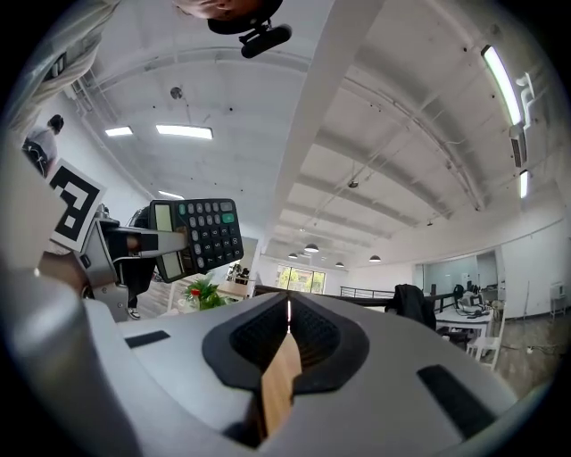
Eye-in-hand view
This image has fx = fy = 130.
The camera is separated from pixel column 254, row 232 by 583 centimetres.
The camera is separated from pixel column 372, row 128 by 188 centimetres.
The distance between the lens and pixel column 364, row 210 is 443 centimetres.
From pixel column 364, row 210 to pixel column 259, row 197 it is 390 centimetres.
